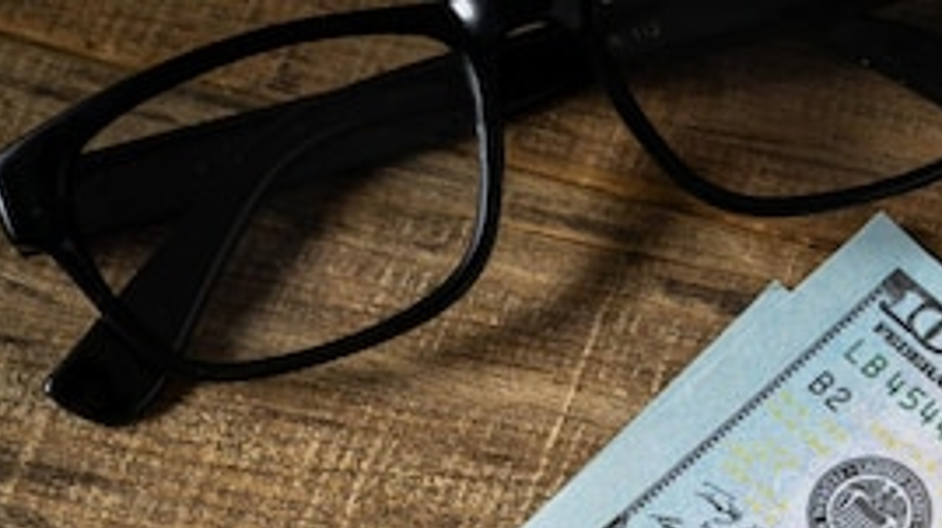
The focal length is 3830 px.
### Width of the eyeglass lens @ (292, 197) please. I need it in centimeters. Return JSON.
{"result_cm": 5.3}

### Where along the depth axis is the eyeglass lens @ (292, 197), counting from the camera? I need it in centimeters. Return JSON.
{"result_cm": 50.9}

